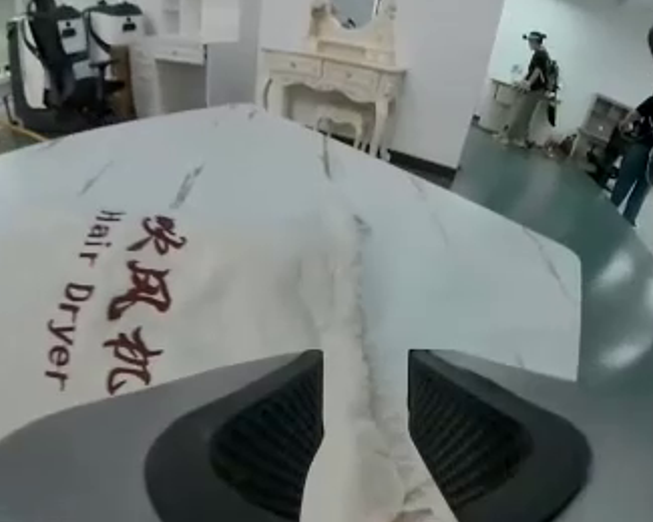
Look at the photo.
Which object, the spot at pixel column 145, row 25 or the spot at pixel column 350, row 25, has more distance to the camera? Reply in plain English. The spot at pixel column 145, row 25, it's more distant.
how far is the spot at pixel column 350, row 25 from the spot at pixel column 611, row 101 in real life
Reply in plain English. Roughly 4.43 m in a straight line.
Is it the case that the spot at pixel column 611, row 101 lies farther from the camera than the spot at pixel column 129, row 227? Write 1 for yes and 0 for no. 1
Where along the depth axis is the spot at pixel column 443, row 159, counting from the camera? Reply in plain English. 2.26 m.
Between the spot at pixel column 398, row 41 and the spot at pixel column 443, row 159, how far is it? Reply in plain English. Just about 1.01 m.
which one is more distant the spot at pixel column 398, row 41 or the spot at pixel column 585, row 340
Reply in plain English. The spot at pixel column 398, row 41 lies farther out.
How far apart, point to point, are the spot at pixel column 129, row 227 and the spot at pixel column 585, row 340? Reply in plain English. That's roughly 1.72 m.
